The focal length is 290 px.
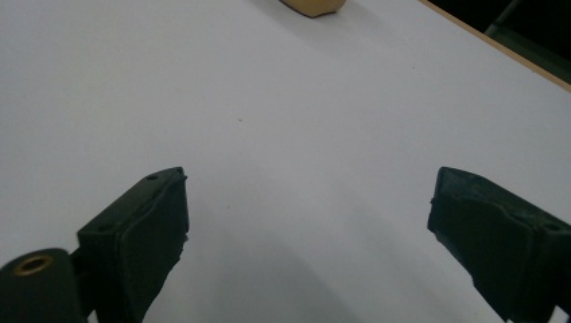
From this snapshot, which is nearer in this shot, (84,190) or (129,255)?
(129,255)

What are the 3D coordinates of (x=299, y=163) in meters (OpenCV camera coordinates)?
(0.008, 0.001, 0.161)

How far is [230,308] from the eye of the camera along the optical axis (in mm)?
110

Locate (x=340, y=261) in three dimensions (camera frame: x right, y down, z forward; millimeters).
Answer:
(25, 45, 132)

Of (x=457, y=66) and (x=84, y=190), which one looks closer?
(x=84, y=190)

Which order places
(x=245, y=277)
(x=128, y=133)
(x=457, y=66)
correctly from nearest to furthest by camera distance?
(x=245, y=277) → (x=128, y=133) → (x=457, y=66)

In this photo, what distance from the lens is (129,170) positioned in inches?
5.28

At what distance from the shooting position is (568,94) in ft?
1.046

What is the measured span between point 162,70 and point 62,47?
57 millimetres

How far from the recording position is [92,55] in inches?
6.79

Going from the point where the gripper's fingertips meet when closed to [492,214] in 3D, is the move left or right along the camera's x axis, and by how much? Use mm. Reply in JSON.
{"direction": "right", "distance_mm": 42}

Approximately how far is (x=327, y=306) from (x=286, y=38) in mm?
203

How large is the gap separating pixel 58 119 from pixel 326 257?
0.144 m

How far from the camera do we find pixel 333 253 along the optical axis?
13.3 centimetres

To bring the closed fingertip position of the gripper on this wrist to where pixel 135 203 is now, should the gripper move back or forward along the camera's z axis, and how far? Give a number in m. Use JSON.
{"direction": "back", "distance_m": 0.042}

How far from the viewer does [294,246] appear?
131 mm

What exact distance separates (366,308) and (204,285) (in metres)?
0.068

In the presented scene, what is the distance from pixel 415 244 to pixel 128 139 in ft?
0.500

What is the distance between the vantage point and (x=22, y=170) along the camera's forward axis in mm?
122

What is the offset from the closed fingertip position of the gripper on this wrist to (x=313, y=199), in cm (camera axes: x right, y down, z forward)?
(0.5, 1.3, 3.6)

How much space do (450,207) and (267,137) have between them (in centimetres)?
10.4

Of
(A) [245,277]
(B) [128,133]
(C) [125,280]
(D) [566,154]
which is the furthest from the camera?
(D) [566,154]

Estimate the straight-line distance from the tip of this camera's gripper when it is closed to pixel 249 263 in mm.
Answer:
44

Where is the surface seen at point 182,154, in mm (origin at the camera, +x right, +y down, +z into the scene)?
(-51, -4, 146)

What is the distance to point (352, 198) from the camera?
15.5cm

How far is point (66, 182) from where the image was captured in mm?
123

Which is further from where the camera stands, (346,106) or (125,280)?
(346,106)
